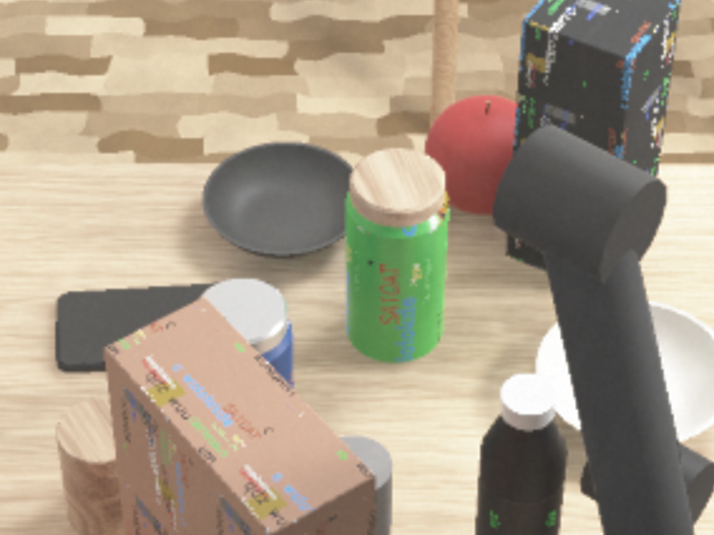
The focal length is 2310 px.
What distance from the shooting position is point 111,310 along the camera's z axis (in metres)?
1.512

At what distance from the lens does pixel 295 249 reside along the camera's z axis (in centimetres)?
155.7

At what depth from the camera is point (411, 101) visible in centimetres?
277.7

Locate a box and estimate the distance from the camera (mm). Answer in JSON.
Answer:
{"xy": [232, 491], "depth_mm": 1139}

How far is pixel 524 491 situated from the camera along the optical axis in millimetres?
1285

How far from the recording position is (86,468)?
1.339 metres

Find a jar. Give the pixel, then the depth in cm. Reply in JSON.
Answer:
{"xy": [395, 254], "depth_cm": 141.3}

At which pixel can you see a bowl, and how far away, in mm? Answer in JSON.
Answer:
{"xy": [280, 199], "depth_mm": 1592}

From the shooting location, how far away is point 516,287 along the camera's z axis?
1539 millimetres

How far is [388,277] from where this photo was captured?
142.8 cm

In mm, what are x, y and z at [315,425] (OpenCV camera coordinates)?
(-21, 80, 1168)

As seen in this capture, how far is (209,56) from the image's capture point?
2.835 metres
